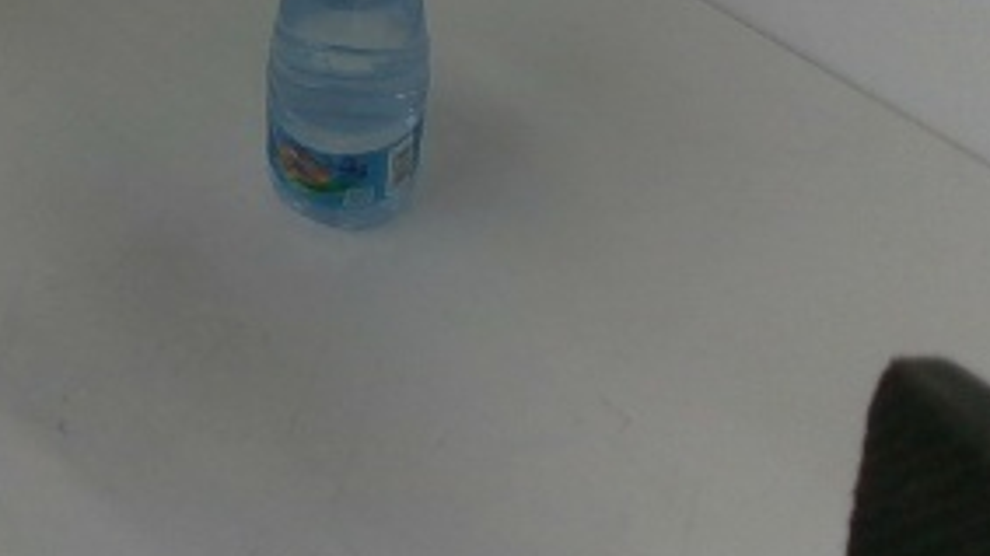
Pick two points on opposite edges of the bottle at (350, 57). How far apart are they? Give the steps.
True size ≈ 6.0 cm
Edges: (271, 57), (428, 57)
Size in the image = 428 - 271 = 157 px
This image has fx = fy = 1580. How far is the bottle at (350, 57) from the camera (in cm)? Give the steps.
Depth = focal length · true size / size in the image = 1580 · 6.0 / 157 = 60.4 cm
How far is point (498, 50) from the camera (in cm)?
73.5
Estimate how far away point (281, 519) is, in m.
0.58
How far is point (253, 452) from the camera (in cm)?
60.1
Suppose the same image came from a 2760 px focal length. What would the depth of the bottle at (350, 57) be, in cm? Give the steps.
Depth = focal length · true size / size in the image = 2760 · 6.0 / 157 = 105.5 cm
